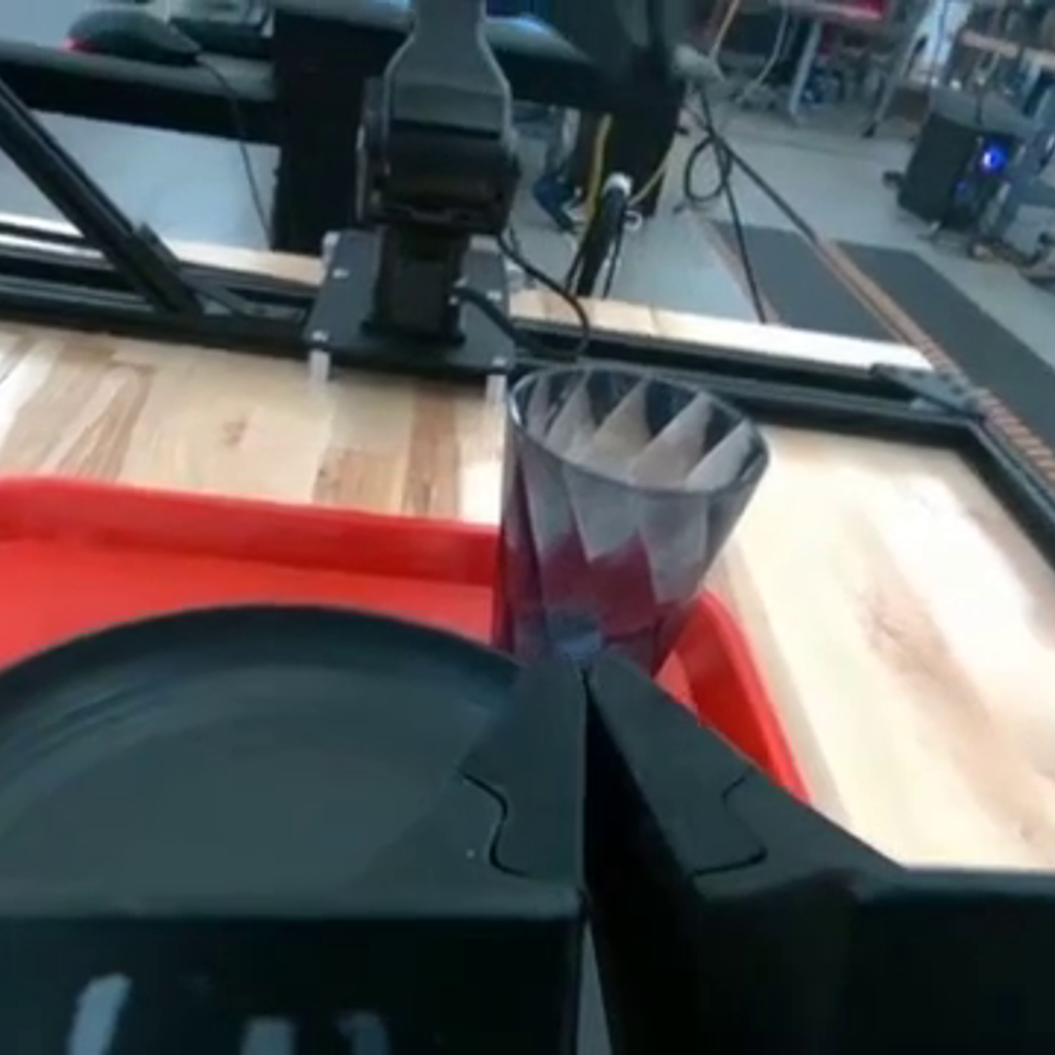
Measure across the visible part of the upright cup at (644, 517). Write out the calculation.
Physical span ≈ 7.9 cm
Edge pixels: (503, 500), (733, 529)
Span in the image = sqrt((733 - 503)^2 + (529 - 500)^2) = 232 px
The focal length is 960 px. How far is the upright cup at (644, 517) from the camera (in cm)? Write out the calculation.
Distance = focal length * physical span / span in the image = 960 * 7.9 / 232 = 32.7 cm
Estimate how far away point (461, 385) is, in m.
0.578
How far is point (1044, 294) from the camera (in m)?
3.741
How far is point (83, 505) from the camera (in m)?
0.404
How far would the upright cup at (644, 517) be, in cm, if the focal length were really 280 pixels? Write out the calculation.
Distance = focal length * physical span / span in the image = 280 * 7.9 / 232 = 9.5 cm
